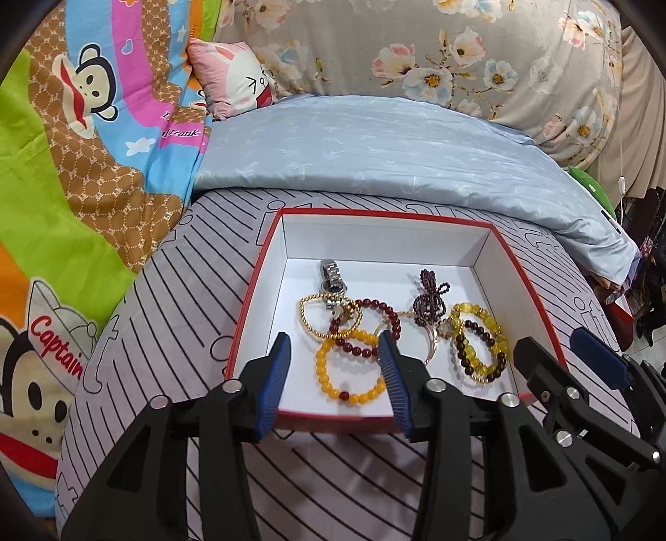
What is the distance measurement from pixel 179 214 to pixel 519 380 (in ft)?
1.612

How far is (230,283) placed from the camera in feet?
0.824

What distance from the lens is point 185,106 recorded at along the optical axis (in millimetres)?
519

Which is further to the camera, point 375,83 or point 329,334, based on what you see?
point 375,83

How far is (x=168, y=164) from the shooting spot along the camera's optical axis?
36.2 centimetres

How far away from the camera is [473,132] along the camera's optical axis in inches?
29.71

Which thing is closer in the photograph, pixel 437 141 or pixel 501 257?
pixel 501 257

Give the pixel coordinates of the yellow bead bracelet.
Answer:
(352, 371)

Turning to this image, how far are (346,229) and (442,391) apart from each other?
199 millimetres

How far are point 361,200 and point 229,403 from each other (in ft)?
1.147

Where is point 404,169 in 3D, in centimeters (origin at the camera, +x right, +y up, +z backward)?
(12.1, 16.9, -39.5)

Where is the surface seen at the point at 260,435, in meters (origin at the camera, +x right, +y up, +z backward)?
(-0.021, -0.048, -0.062)

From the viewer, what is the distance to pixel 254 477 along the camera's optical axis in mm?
127

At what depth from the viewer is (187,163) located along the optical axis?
37.6 cm

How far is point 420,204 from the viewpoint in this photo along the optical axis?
1.236ft

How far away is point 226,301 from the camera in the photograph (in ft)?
0.768

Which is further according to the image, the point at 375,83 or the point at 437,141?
the point at 375,83

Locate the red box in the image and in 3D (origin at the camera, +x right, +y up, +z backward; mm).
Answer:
(267,250), at (-54, 16, -203)

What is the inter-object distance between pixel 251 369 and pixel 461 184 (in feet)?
1.359
